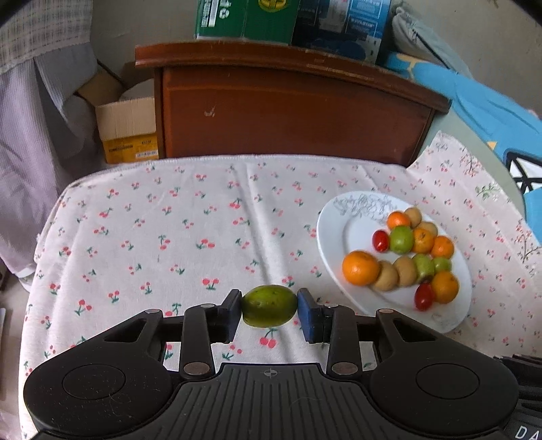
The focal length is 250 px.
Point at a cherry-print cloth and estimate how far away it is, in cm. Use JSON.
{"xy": [168, 236], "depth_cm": 23.5}
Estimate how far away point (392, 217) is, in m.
0.272
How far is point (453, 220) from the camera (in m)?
0.334
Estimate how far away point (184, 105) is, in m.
0.277
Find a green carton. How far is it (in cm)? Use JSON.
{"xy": [260, 20], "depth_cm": 20.9}
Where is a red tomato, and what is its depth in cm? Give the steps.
Position in the image: (381, 239)
Endpoints: (380, 229), (380, 252)
Size in the image = 252 - 229 = 23 px
Physical size ≈ 2.4 cm
Distance = focal length * physical size / size in the image = 250 * 2.4 / 23 = 26.1 cm
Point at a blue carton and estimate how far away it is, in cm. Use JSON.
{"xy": [347, 28], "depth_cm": 38.8}
